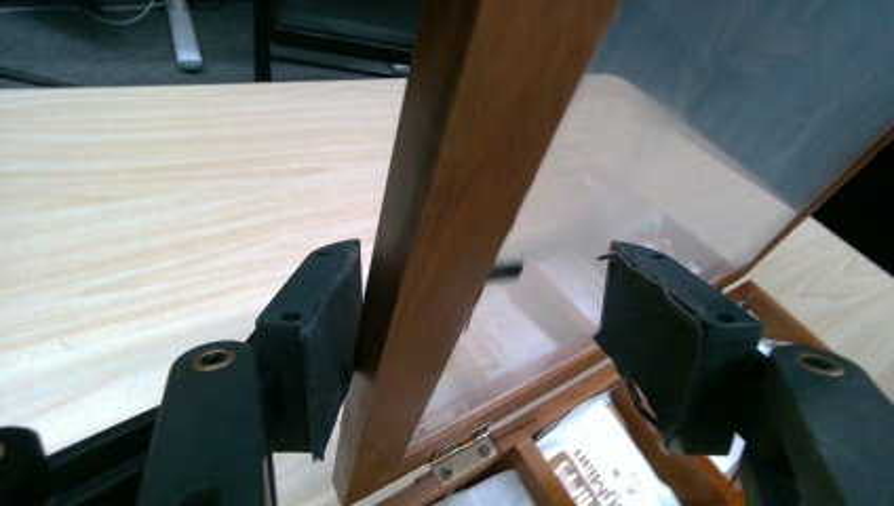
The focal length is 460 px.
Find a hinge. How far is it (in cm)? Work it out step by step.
Position in the image: (464, 458)
Opposite edges: (435, 473), (492, 440)
Size in pixels = √((492 - 435)² + (473 - 440)²) = 66 px
True size ≈ 2.3 cm
Depth = focal length · true size / size in pixels = 460 · 2.3 / 66 = 16.0 cm
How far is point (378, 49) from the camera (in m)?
1.01
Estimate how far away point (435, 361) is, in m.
0.09
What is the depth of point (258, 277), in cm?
24.1
